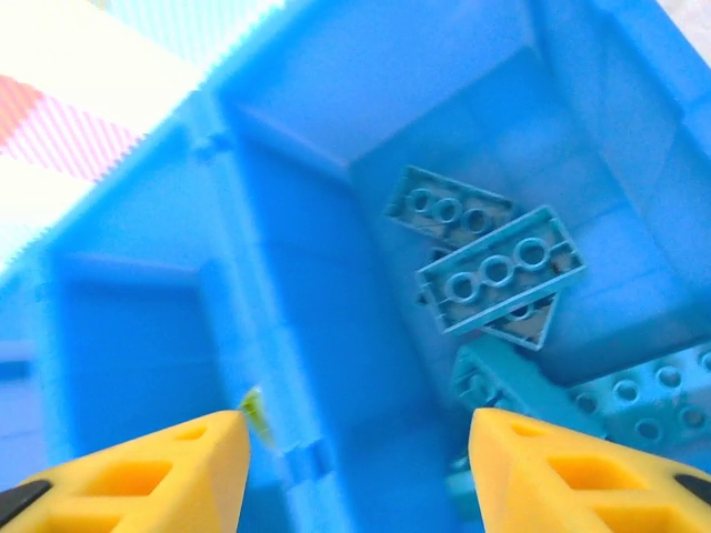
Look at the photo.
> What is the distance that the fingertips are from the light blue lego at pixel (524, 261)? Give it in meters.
Estimated at 0.123 m.
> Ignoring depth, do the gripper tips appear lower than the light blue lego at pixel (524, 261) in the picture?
Yes.
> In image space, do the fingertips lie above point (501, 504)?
Yes.
